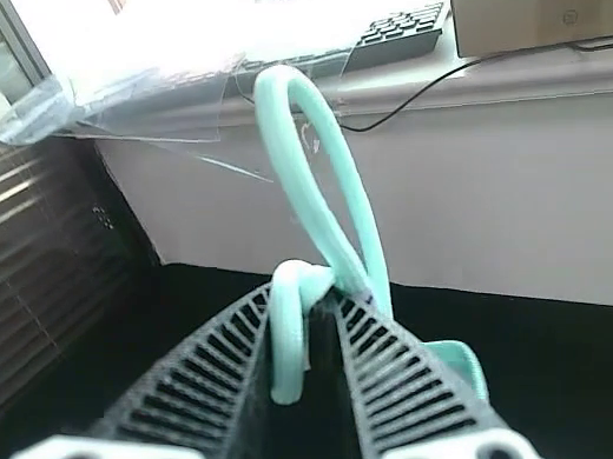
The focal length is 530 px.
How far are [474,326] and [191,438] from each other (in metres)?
0.535

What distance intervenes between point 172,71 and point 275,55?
0.433 ft

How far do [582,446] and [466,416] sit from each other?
1.378ft

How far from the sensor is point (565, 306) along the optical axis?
21.70 inches

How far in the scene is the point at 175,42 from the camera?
2.184 ft

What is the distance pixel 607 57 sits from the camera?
1.212 feet

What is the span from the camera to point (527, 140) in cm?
44.3

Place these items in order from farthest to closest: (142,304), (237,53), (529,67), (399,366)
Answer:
(142,304)
(237,53)
(529,67)
(399,366)

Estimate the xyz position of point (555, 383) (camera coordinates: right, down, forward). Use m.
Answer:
(0.226, 0.139, 0.487)

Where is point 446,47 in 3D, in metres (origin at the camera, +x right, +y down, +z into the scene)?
(0.124, -0.162, 0.466)

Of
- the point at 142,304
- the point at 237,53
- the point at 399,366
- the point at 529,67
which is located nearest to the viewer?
the point at 399,366

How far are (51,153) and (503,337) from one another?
63.8 cm

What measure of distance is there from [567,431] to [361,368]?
42.5 centimetres

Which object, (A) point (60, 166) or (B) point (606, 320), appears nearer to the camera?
(B) point (606, 320)

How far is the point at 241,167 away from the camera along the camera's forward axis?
2.023 feet

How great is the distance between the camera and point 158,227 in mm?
845

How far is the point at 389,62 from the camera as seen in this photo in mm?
490

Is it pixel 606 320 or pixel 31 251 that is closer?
pixel 606 320

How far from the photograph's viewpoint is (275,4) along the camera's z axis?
0.722 m

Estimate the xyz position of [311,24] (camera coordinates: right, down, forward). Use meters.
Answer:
(0.006, -0.233, 0.595)

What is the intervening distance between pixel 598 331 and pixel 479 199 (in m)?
0.171

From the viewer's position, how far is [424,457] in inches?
3.00

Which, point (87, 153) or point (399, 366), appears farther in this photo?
point (87, 153)
